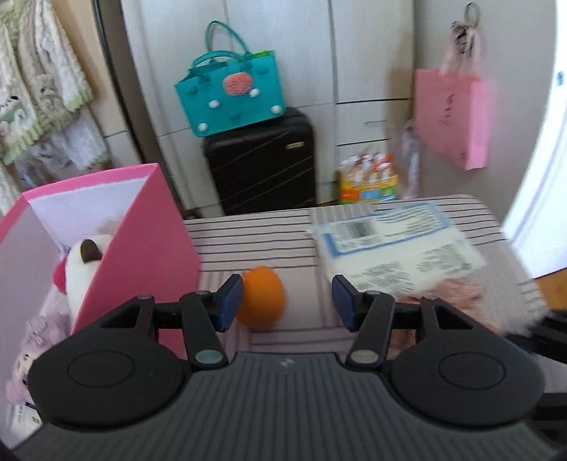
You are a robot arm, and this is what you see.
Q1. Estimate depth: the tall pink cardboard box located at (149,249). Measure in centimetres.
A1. Maybe 15.1 cm.

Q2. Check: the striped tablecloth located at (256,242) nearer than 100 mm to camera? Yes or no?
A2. No.

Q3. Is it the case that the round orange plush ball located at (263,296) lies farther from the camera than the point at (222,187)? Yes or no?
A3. No.

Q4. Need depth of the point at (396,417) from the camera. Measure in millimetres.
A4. The camera is 37 mm from the point at (396,417).

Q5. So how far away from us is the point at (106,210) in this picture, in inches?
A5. Looks like 7.7 in.

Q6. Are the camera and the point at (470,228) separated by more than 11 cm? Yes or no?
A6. Yes.

